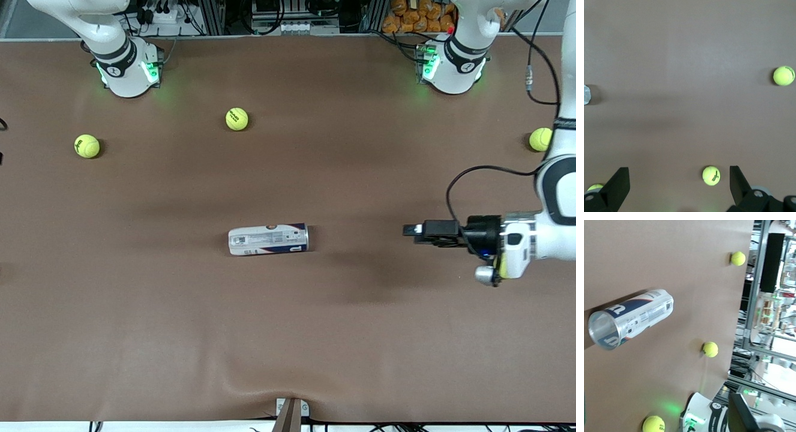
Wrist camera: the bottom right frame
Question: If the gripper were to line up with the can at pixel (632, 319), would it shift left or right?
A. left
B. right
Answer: A

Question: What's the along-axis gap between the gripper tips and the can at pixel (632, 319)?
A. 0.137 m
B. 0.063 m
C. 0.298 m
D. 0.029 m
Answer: C

